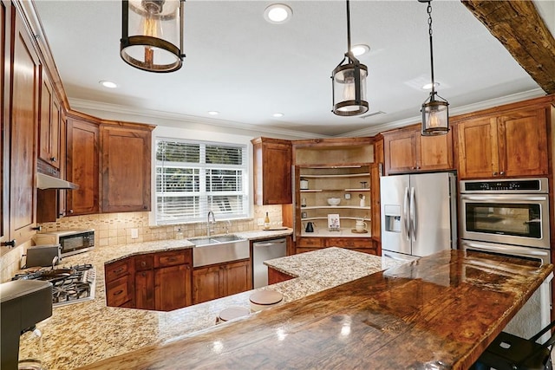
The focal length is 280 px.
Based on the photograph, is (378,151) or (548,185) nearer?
(548,185)

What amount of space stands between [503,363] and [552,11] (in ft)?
6.73

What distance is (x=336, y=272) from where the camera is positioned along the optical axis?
6.98 ft

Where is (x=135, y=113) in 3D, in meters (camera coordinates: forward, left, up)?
(3.76, 1.88, 0.94)

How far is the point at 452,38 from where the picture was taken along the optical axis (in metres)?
2.10

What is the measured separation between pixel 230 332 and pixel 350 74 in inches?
47.0

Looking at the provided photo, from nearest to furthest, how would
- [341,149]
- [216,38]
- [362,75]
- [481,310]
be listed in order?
[481,310] < [362,75] < [216,38] < [341,149]

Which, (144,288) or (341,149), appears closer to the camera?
(144,288)

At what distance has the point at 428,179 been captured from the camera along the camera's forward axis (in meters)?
3.43

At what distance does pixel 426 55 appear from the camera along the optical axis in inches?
91.3

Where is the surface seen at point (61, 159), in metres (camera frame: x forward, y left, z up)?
(2.60, 1.99, 0.24)

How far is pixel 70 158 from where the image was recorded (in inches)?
116

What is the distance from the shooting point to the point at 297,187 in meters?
4.68

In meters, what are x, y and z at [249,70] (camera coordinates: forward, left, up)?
(2.60, 0.26, 1.05)

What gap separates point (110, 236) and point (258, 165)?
2.28 m

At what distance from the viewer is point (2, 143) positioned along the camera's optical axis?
107cm

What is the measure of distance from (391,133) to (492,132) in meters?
1.22

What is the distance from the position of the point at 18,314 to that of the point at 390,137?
13.6ft

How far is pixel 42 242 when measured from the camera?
2.74 meters

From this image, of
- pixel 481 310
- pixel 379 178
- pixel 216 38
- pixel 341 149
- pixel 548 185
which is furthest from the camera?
pixel 341 149

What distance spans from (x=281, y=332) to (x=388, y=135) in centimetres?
382

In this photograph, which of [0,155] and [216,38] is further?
[216,38]

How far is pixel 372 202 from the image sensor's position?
14.5 ft
